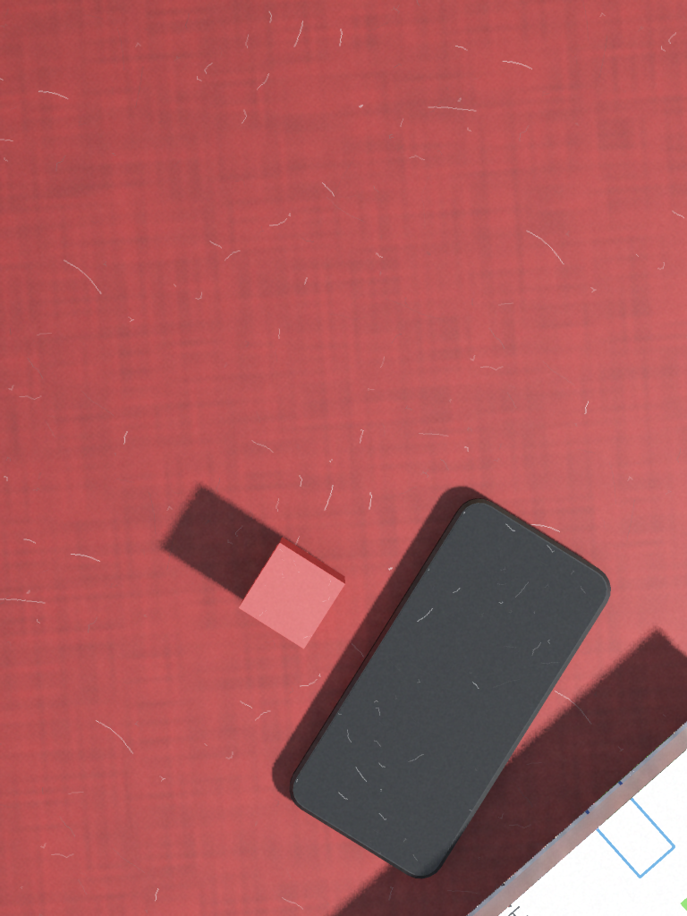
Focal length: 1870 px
| the phone at column 449, row 688 depth value | 732 mm. |
| the cube at column 292, row 592 camera distance | 710 mm. |
| depth to the surface at column 253, row 241 | 735 mm. |
